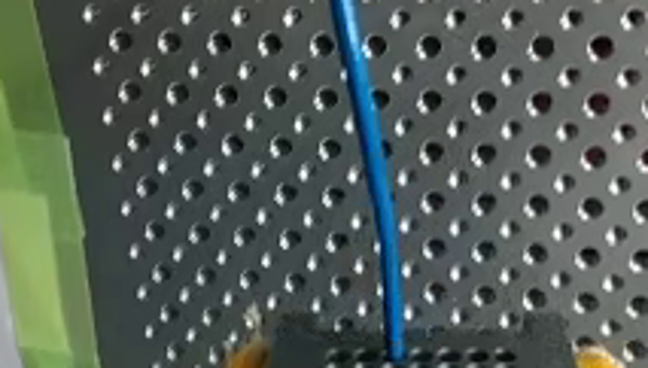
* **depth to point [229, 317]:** 0.402 m.
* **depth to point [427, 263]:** 0.363 m.
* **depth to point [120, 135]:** 0.381 m.
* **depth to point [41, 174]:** 0.399 m.
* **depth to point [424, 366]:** 0.116 m.
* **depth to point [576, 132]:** 0.329 m.
